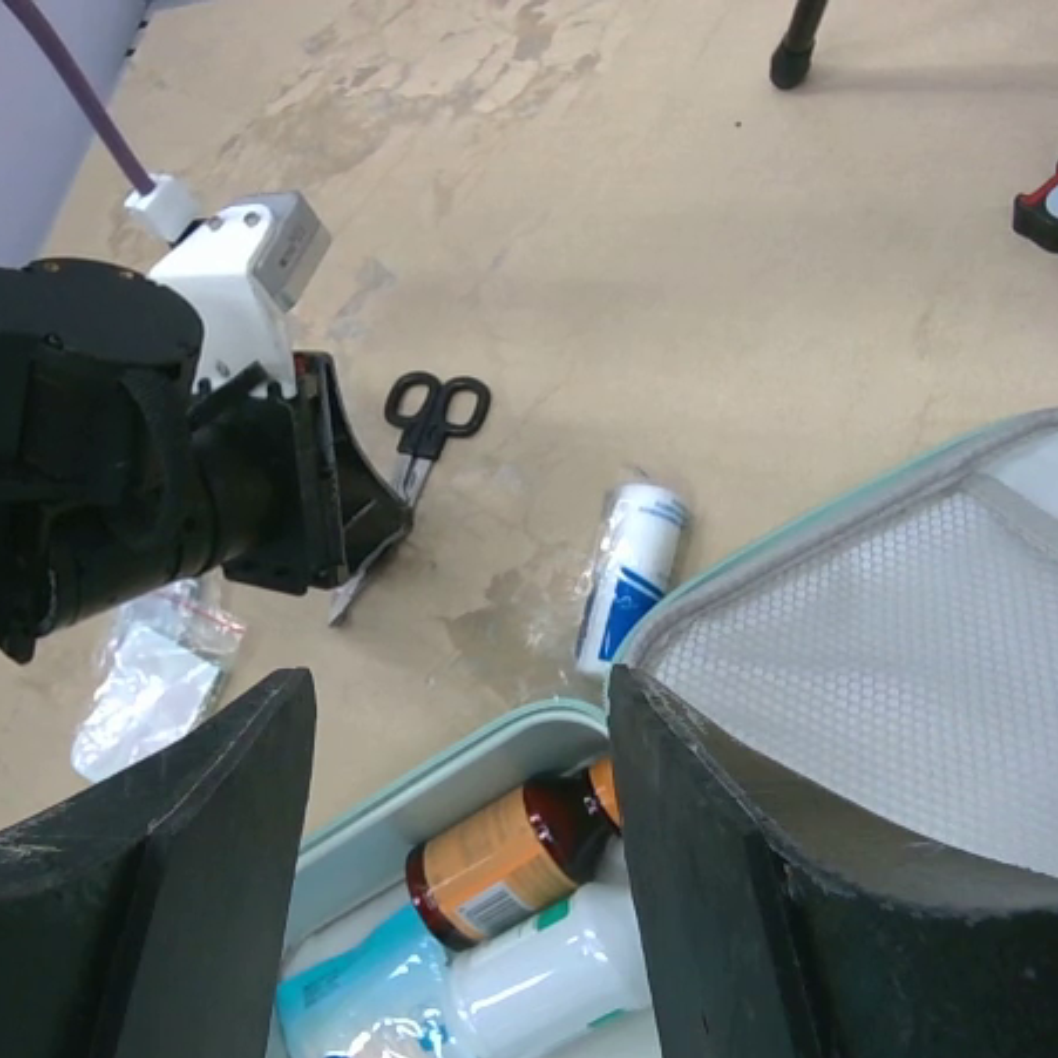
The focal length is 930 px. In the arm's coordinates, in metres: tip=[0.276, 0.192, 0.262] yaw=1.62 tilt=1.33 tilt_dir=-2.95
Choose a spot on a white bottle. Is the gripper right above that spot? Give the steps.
White bottle: pixel (564, 974)
Going straight down, the gripper lands at: (773, 855)
Offset right in the picture: about -0.066 m
Offset up in the picture: about -0.041 m
Picture right, in the arm's axes = (cos(yaw), sin(yaw)) = (cos(1.62), sin(1.62)) = (-0.049, 0.999)
Picture up, in the arm's axes = (-sin(yaw), cos(yaw)) = (-0.999, -0.049)
Move = offset right * picture right + offset up * picture up = -0.066 * (-0.049, 0.999) + (-0.041) * (-0.999, -0.049) = (0.044, -0.064) m
Target = tip + move = (0.276, 0.192) + (0.044, -0.064) = (0.320, 0.128) m
Distance to move = sqrt(0.044^2 + (-0.064)^2) = 0.078 m
Lined up (within 0.02 m)? 0.078 >= 0.02, so no
